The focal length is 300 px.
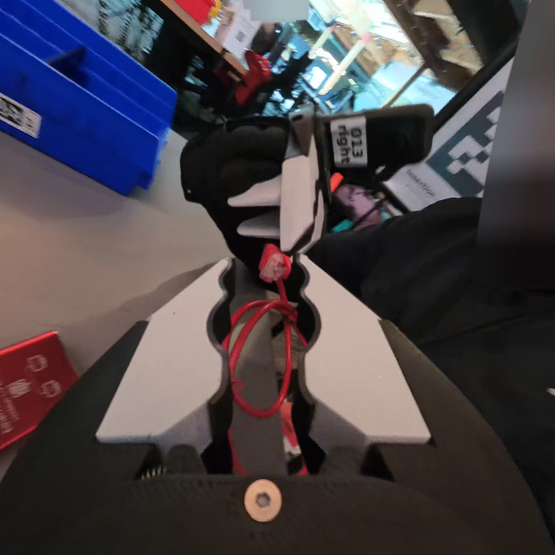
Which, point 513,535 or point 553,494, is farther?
point 553,494

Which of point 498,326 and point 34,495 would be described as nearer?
point 34,495

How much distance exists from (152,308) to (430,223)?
394 mm

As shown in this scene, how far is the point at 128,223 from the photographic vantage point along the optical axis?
389mm

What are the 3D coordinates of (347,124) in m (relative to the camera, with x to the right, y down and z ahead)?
(0.056, -0.126, 0.259)

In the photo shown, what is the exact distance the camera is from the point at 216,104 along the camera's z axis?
2.31 metres

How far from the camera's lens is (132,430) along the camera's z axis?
61mm

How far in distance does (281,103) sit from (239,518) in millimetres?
4965

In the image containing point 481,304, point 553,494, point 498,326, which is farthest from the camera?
point 481,304

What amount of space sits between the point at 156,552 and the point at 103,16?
2.15m

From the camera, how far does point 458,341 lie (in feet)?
1.13

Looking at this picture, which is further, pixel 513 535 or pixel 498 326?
pixel 498 326

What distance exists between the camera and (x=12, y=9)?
0.41 meters

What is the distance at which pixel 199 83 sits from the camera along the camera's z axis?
322.9 centimetres

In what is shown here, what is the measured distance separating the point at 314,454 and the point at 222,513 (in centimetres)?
35.3

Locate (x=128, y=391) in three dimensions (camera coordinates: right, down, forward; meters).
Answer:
(-0.035, 0.027, 0.069)

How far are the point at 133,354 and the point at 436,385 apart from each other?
78mm

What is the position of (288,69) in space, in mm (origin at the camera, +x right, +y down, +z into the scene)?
(71, -1531, 2319)

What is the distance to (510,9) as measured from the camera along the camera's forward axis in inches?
130.79

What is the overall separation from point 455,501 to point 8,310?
307mm

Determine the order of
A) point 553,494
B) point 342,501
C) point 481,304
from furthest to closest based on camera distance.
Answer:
point 481,304, point 553,494, point 342,501

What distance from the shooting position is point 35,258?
27.5 centimetres

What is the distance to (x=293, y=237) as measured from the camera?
165 mm
